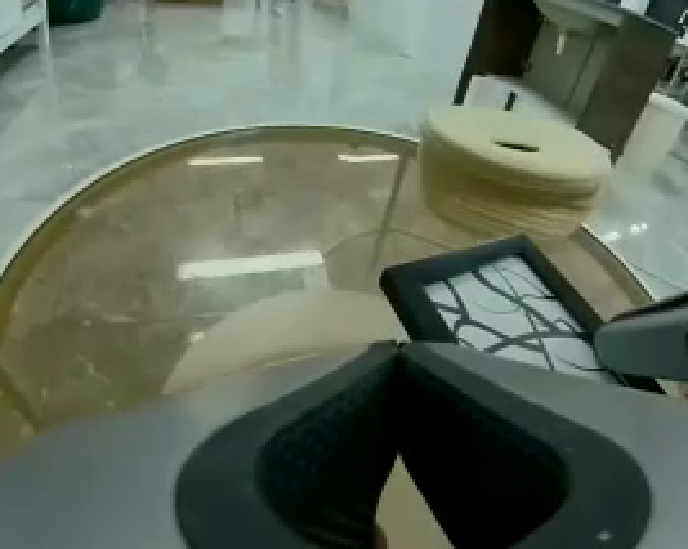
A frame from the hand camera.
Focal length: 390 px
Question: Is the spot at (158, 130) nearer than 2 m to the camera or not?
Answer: yes

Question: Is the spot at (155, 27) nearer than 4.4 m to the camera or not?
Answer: yes

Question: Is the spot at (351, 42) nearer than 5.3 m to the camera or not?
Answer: yes

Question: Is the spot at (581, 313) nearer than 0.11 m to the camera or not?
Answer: no

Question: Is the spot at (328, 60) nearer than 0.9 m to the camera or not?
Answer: no

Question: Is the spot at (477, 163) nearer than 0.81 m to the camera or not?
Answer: yes

